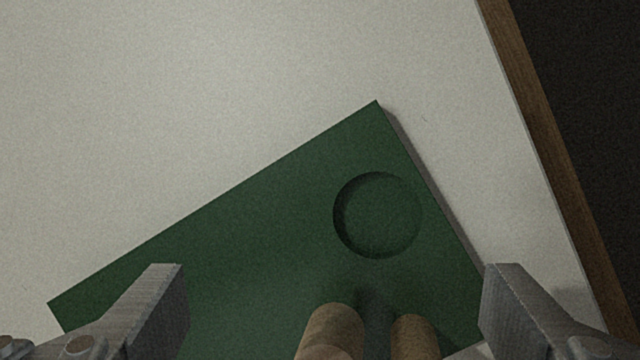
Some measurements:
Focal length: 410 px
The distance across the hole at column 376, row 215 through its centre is 4.2 centimeters.
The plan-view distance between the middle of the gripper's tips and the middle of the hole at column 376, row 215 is 1.1 centimeters.
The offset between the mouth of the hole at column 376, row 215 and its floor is 1.1 centimeters.
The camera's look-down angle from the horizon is 80°.
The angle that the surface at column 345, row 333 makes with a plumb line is 0°.
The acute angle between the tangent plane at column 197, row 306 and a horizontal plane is 0°.
